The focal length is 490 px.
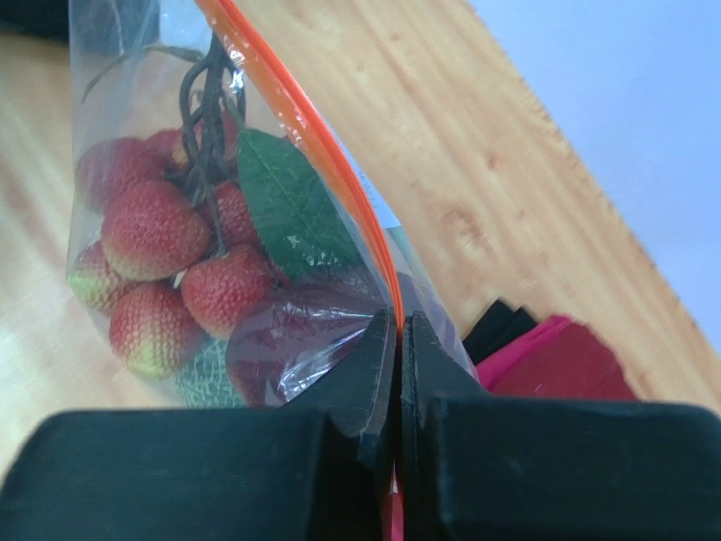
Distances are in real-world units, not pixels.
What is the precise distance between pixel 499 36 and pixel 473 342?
0.310 m

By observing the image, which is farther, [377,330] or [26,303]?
[26,303]

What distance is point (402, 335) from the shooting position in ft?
0.408

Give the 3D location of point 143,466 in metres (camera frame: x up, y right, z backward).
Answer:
(-0.013, -0.014, -0.033)

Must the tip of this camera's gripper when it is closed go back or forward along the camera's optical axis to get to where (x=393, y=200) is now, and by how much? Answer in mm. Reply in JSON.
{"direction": "forward", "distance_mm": 270}

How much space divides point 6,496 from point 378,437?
1.65 inches

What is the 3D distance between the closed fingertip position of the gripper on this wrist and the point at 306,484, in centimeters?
11.4

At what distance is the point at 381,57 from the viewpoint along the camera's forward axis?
1.478 feet

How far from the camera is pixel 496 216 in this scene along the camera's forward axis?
434 millimetres

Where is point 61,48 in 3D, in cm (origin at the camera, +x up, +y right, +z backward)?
(17.5, -23.4, -39.5)

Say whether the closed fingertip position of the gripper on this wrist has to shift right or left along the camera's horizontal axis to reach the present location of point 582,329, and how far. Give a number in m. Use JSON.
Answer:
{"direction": "right", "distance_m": 0.162}

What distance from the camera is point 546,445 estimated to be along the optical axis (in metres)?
0.032

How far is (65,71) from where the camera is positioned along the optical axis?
0.392 meters

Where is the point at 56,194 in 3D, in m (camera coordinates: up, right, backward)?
(0.056, -0.222, -0.370)

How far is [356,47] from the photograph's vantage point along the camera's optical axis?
0.448 metres

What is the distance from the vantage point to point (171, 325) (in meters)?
0.198

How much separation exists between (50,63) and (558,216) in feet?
1.461

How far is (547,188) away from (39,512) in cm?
47.4

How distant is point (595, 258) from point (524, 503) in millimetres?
467

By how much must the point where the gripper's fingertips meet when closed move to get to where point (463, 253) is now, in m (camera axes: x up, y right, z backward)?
(0.031, 0.080, -0.270)

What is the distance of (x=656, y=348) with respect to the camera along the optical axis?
1.419 ft

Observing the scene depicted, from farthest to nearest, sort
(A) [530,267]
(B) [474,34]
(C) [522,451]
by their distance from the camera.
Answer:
1. (B) [474,34]
2. (A) [530,267]
3. (C) [522,451]

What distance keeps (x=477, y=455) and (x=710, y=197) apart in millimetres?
462

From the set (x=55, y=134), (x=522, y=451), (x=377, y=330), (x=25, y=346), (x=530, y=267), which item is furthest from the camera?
(x=530, y=267)

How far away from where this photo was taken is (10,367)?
33.9cm

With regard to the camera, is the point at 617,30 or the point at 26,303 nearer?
the point at 26,303
